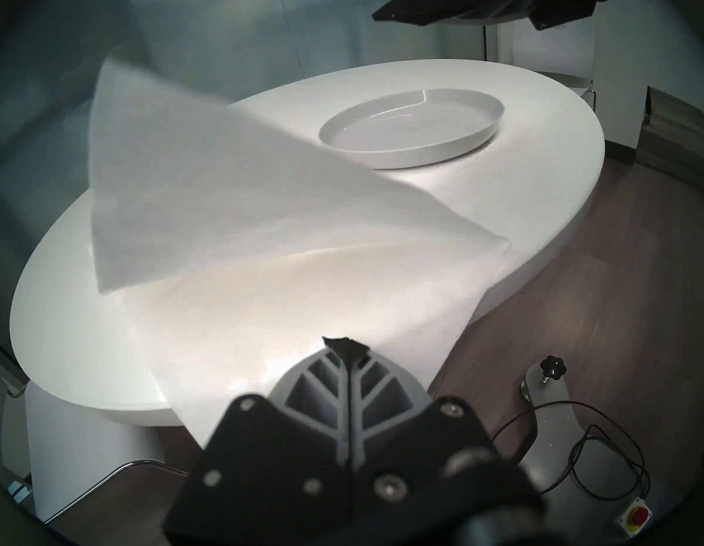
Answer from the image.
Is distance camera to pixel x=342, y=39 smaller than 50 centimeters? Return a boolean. False
